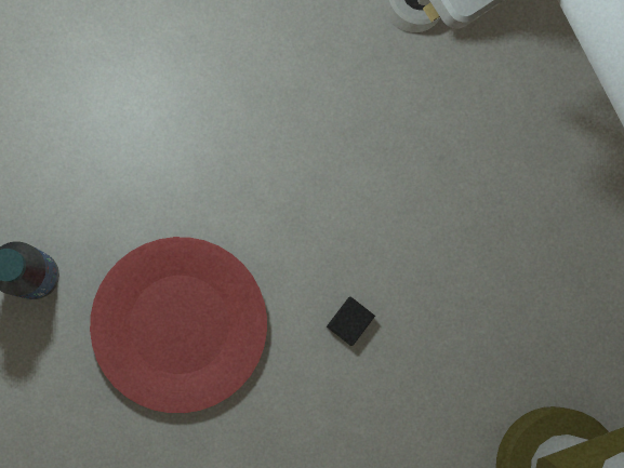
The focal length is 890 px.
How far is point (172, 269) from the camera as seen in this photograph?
956 millimetres

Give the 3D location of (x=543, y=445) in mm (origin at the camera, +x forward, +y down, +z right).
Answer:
(946, 223, 244)

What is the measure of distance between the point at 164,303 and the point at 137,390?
9.6cm

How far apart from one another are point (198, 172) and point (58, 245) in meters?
0.169

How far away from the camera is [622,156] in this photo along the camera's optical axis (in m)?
1.041

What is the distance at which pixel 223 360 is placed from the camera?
95.1cm

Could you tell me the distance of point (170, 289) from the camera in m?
0.957

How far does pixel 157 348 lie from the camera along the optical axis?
94.8cm

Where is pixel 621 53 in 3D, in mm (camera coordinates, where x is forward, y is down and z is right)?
(528, -105, 181)

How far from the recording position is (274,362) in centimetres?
96.5

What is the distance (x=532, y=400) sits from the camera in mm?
995

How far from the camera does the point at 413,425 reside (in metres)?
0.976

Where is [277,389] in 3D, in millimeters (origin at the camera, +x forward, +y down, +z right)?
(962, 168, -37)

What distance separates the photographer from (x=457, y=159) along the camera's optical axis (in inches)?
40.01
